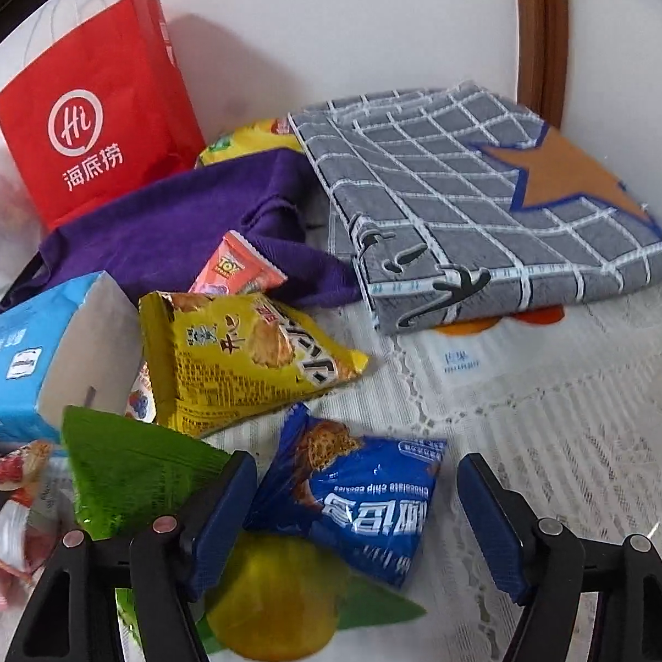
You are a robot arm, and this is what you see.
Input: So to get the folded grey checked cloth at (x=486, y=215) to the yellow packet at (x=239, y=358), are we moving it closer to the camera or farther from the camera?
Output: closer
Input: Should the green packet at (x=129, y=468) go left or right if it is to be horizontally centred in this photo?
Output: right
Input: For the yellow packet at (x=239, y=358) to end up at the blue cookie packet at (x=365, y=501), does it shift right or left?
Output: right
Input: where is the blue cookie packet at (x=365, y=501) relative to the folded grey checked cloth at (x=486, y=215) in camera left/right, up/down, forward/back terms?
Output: 7.6 centimeters to the left / 13.5 centimeters down / 7.8 centimeters back
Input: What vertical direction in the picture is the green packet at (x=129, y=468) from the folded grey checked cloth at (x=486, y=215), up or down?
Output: down
